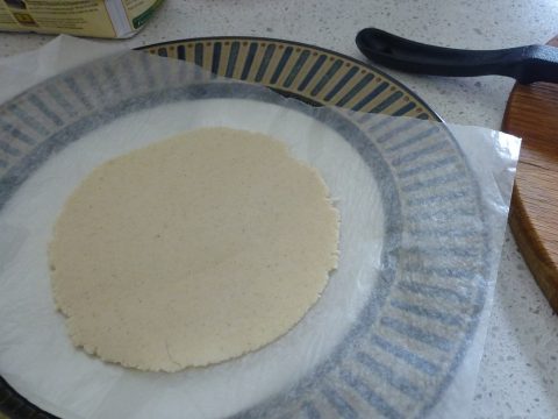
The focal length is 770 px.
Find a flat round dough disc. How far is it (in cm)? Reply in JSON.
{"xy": [193, 249], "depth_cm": 41.0}
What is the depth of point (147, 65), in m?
0.484
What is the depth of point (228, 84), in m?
0.478
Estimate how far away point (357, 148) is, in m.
0.447
